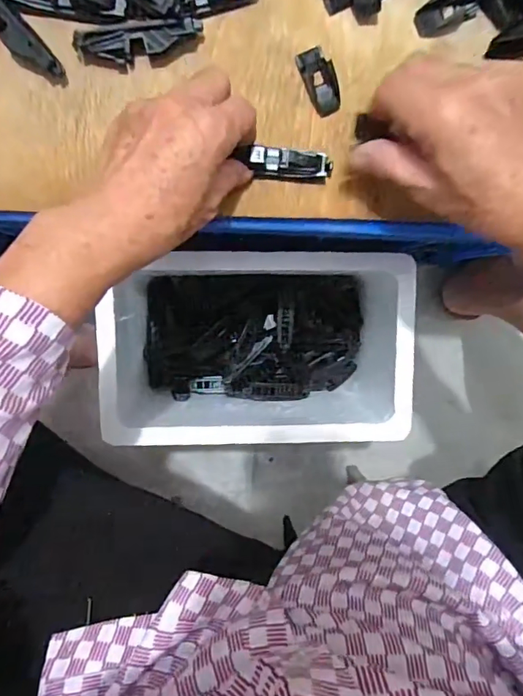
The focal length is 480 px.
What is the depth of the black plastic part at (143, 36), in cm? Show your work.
Edge pixels: (74, 50), (203, 28)
Actual span: about 8.5 cm
Span in pixels = sqrt((203 - 74)^2 + (50 - 28)^2) = 131 px
Depth = focal length * actual span / span in pixels = 480 * 8.5 / 131 = 31.1 cm
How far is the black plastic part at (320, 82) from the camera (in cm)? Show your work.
Edge pixels: (308, 49), (334, 113)
Actual span: about 4.6 cm
Span in pixels = sqrt((334 - 308)^2 + (113 - 49)^2) = 69 px
Depth = focal length * actual span / span in pixels = 480 * 4.6 / 69 = 32.0 cm
